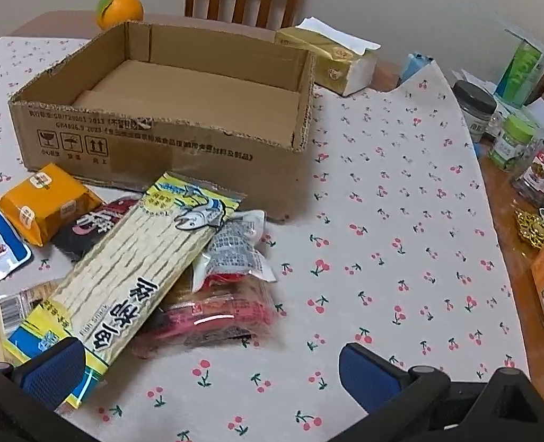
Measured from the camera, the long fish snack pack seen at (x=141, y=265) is 23.4 centimetres away.
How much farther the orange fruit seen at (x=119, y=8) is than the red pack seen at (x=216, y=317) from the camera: 30.5 centimetres.
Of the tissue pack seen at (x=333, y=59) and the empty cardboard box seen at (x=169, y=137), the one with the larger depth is the tissue pack.
